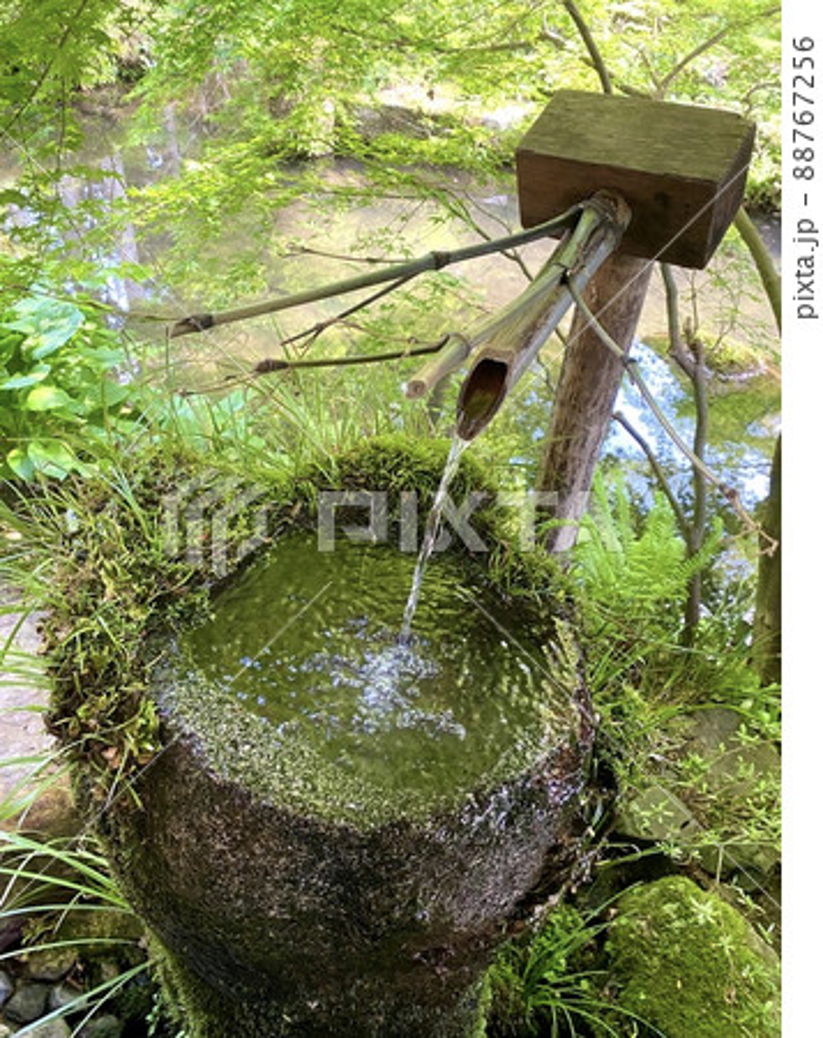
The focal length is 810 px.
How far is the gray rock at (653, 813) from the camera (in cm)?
250.1
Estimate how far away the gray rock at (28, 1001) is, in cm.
214.8
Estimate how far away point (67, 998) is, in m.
2.17
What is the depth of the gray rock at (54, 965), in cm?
221.5
